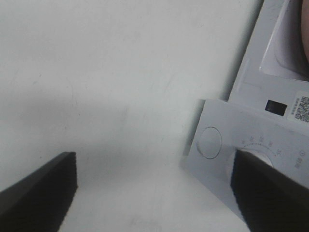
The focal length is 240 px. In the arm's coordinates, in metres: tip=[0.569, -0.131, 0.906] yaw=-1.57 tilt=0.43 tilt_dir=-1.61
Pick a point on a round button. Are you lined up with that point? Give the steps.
Round button: pixel (210, 142)
Spot straight below the gripper: (91, 87)
Error right in the picture ≈ 0.121 m
Error up in the picture ≈ -0.066 m
Picture right, in the arm's axes = (cos(yaw), sin(yaw)) = (cos(-1.57), sin(-1.57)) = (0.001, -1.000)
Picture up, in the arm's axes = (-sin(yaw), cos(yaw)) = (1.000, 0.001)
Move = error right * picture right + error up * picture up = 0.121 * (0.001, -1.000) + (-0.066) * (1.000, 0.001) = (-0.066, -0.121) m
New position = tip + move = (0.569, -0.131) + (-0.066, -0.121) = (0.503, -0.252) m
Distance to move = sqrt((-0.066)^2 + (-0.121)^2) = 0.138 m
Lined up (within 0.02 m)? 0.138 >= 0.02, so no
